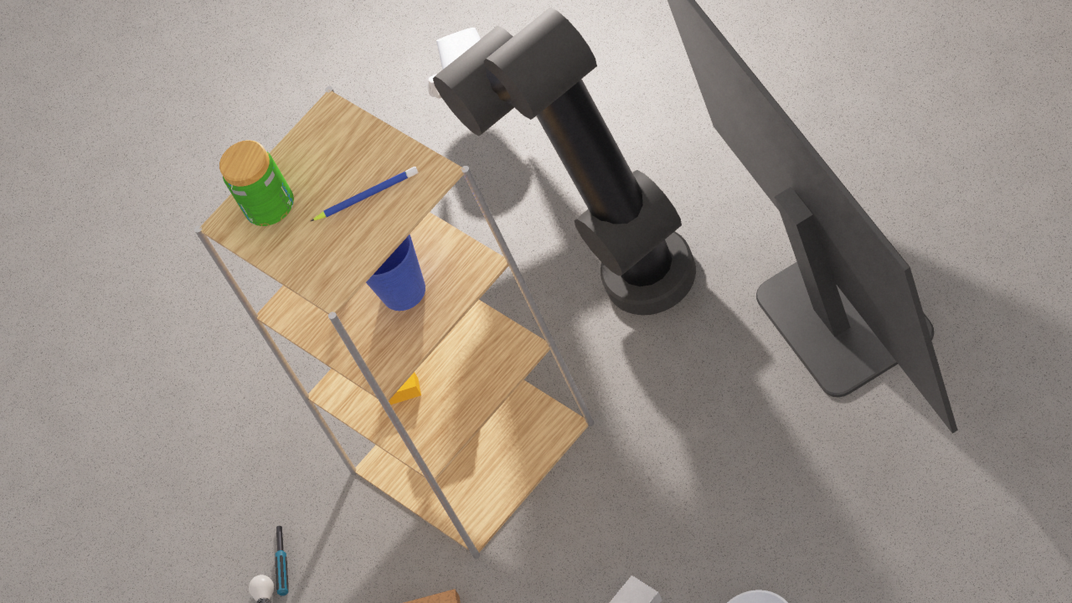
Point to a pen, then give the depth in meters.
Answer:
(367, 193), 3.444 meters

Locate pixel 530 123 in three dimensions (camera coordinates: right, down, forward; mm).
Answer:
(-8, -259, 4226)

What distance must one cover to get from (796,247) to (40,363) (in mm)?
1168

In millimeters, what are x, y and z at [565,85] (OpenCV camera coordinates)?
(38, -275, 3687)

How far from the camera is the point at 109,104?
446.7 centimetres

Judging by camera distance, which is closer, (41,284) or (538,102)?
(538,102)

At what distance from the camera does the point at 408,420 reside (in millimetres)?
3749

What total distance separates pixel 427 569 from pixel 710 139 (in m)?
0.75

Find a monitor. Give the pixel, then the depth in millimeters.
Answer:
(835,244), 3643 millimeters

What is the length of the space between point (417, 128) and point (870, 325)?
859mm

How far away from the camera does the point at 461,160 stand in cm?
422.3

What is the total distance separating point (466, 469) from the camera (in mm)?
3924

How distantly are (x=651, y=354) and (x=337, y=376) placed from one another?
439mm

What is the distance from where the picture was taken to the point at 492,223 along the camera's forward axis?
3.52 m

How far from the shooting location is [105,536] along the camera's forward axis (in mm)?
4030

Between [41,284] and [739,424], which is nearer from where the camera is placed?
[739,424]

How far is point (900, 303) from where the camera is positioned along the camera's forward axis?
11.371 ft

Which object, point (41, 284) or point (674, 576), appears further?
point (41, 284)

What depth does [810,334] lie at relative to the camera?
389.0 cm
